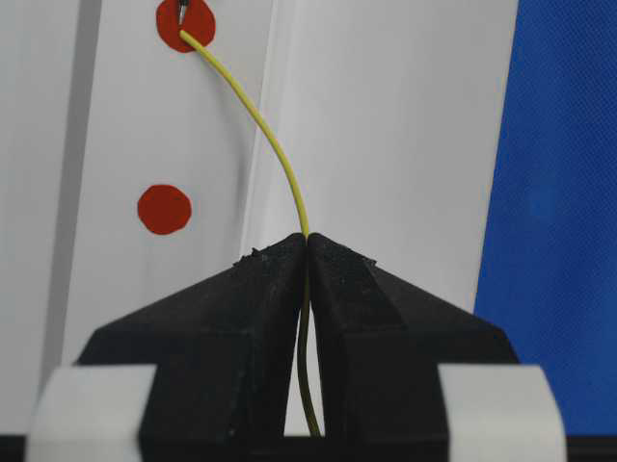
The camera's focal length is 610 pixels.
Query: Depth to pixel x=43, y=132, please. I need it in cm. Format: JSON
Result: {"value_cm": 20.9}
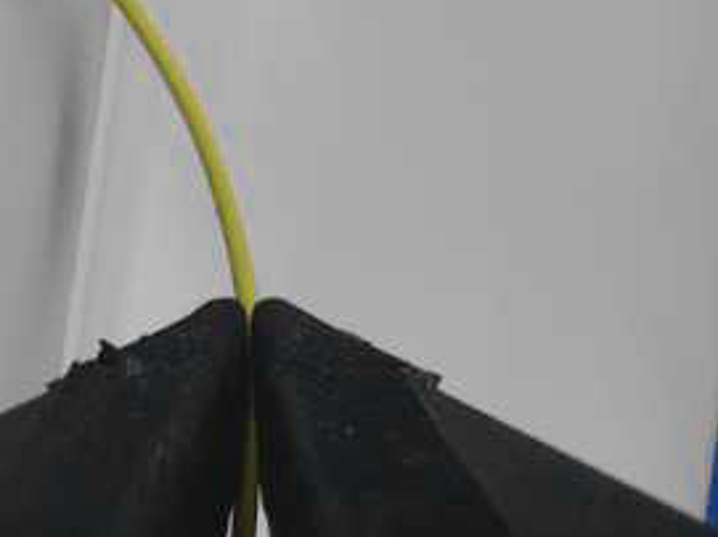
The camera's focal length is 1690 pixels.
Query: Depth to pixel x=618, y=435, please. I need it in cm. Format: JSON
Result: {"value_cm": 22.8}
